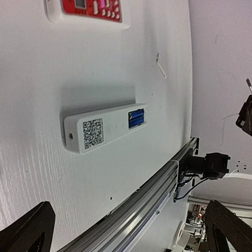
### what is distance of the white remote control @ (117, 122) to the camera
(in centimeters) A rough figure will do. Leave out the unit.
21

### Would the gripper have to move left or right to meet the white remote control @ (117, 122)?
left

